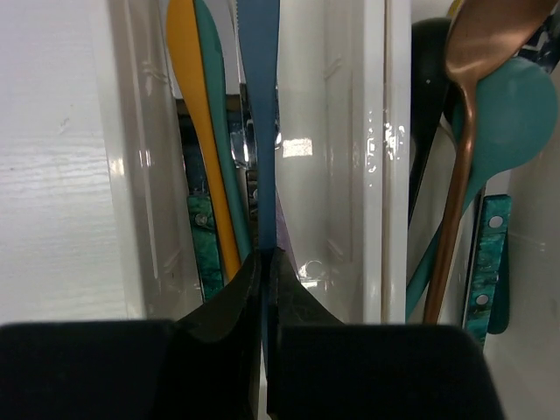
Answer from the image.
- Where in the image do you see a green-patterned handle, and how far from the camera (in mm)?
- (203, 236), 172 mm
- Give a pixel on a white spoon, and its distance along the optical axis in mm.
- I don't see the white spoon anywhere in the frame.
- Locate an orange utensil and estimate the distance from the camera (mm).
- (197, 114), 159 mm
